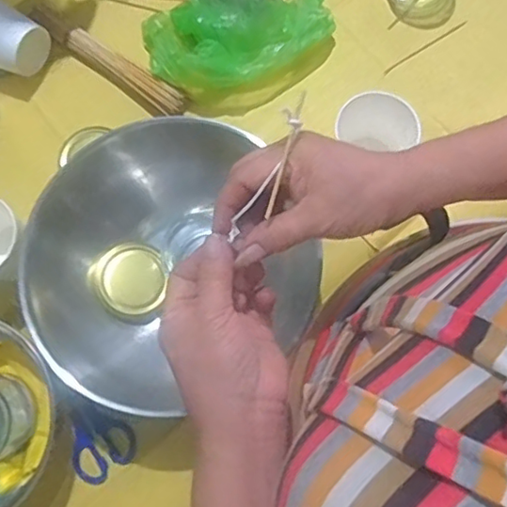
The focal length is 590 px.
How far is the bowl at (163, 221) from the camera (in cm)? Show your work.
Edge pixels: (18, 267), (322, 267)
Actual size ≈ 26.9 cm
Size in pixels = 322 - 18 = 304 px
Distance = focal length * actual size / size in pixels = 590 * 26.9 / 304 = 52.2 cm
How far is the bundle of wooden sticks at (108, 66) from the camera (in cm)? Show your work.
Edge pixels: (30, 14), (184, 113)
Actual size ≈ 19.4 cm
Size in pixels = sqrt((184 - 30)^2 + (113 - 14)^2) = 183 px
Distance = focal length * actual size / size in pixels = 590 * 19.4 / 183 = 62.5 cm
